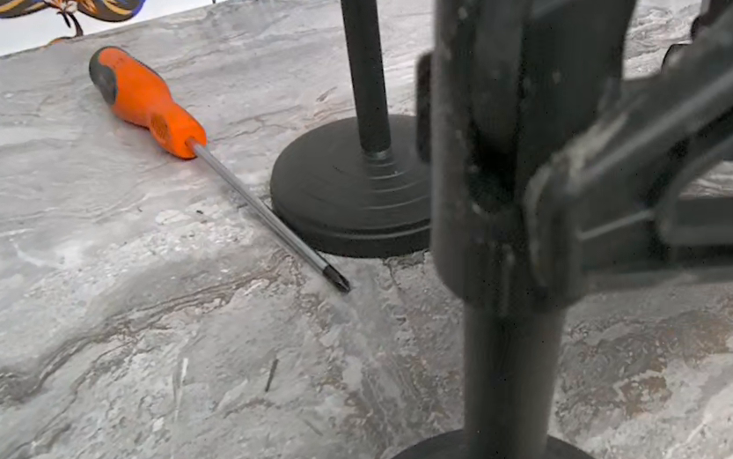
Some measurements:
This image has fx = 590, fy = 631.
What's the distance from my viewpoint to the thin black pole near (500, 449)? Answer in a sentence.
Seen from the camera, the thin black pole near (500, 449) lies at a depth of 10.1 centimeters.
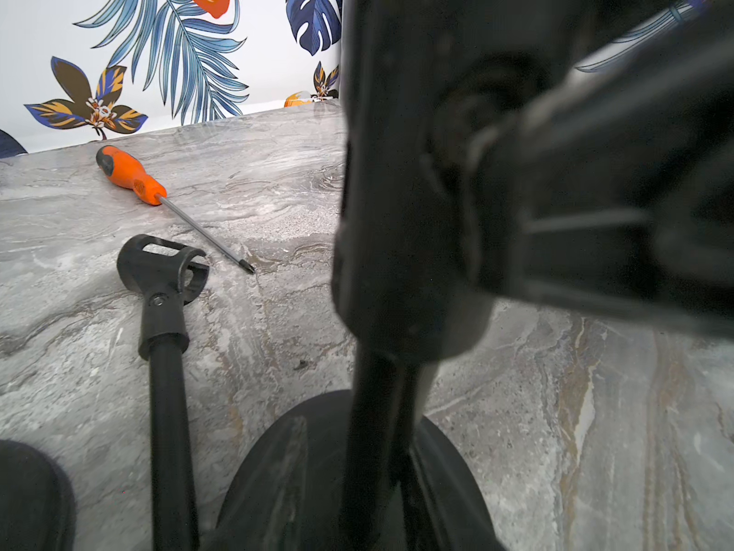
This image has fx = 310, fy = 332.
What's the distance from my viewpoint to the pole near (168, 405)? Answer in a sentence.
Seen from the camera, the pole near (168, 405) lies at a depth of 14.7 centimeters.
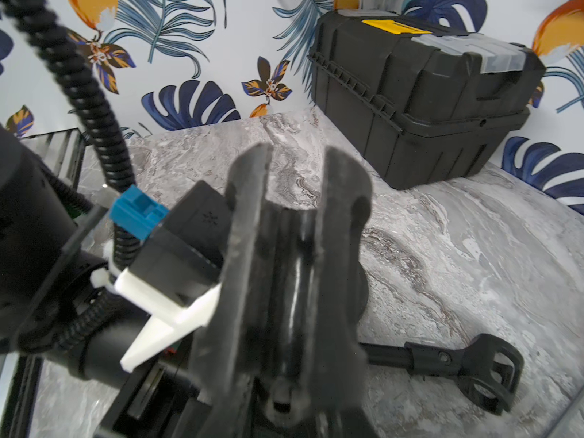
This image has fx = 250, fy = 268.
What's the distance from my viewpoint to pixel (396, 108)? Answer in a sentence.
Seen from the camera, pixel (396, 108) lies at a depth of 35.6 centimeters.
